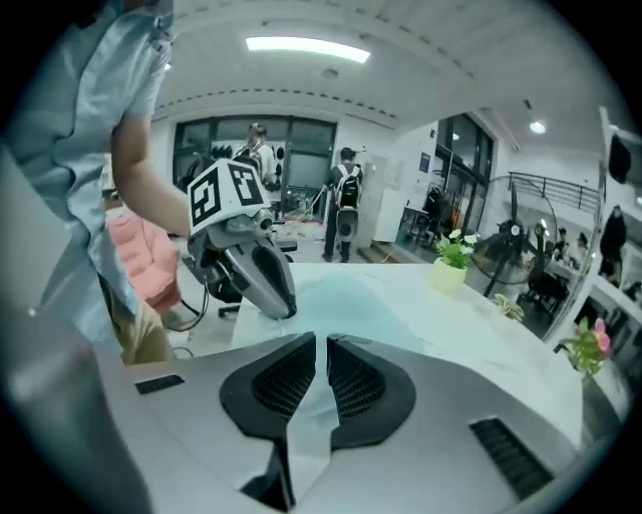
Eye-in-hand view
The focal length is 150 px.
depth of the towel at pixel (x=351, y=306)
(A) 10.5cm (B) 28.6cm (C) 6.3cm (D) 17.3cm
B
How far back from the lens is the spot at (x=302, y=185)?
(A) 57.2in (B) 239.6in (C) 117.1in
C
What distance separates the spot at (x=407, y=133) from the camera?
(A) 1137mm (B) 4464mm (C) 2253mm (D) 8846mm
C
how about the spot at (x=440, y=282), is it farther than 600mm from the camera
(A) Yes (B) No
B
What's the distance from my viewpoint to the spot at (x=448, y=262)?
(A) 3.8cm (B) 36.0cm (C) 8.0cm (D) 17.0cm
B
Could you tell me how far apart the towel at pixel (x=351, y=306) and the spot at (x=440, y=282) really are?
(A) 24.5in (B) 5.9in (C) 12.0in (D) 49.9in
C
